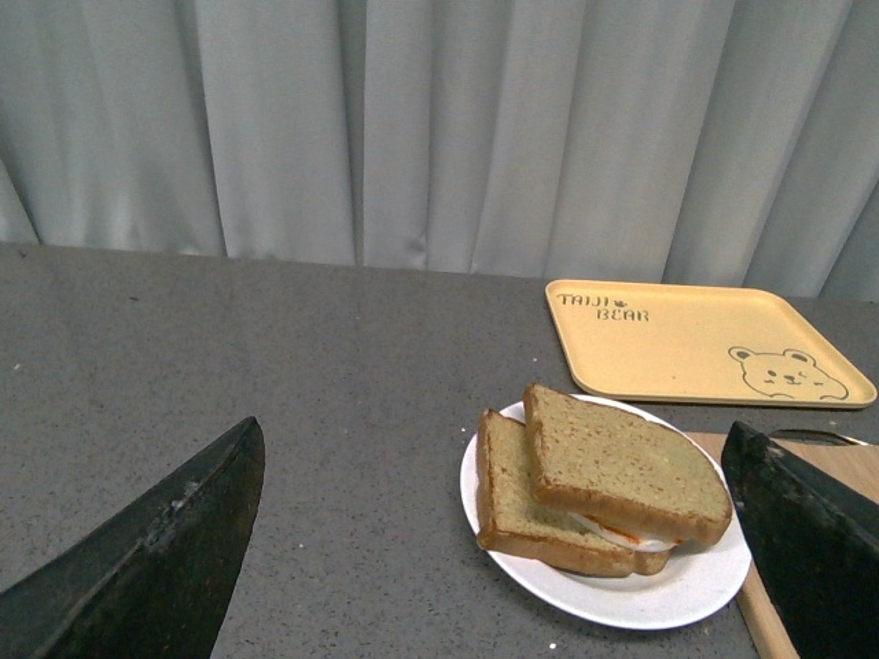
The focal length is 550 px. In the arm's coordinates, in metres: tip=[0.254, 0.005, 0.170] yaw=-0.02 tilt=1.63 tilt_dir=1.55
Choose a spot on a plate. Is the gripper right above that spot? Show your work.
Plate: pixel (646, 606)
Going straight down, the gripper lands: below the image
Gap right in the image ≈ 0.123 m
Gap up in the image ≈ 0.137 m
Image right, in the arm's axes = (cos(yaw), sin(yaw)) = (cos(-0.02), sin(-0.02)) = (1.000, -0.020)
Image up, in the arm's axes = (-sin(yaw), cos(yaw)) = (0.020, 1.000)
Move = gap right × image right + gap up × image up = 0.123 × (1.000, -0.020) + 0.137 × (0.020, 1.000) = (0.126, 0.135) m
New position = tip + move = (0.254, 0.005) + (0.126, 0.135) = (0.380, 0.140) m
Distance to move = √(0.126² + 0.135²) = 0.185 m
Lined up (within 0.02 m)? 0.185 ≥ 0.02, so no
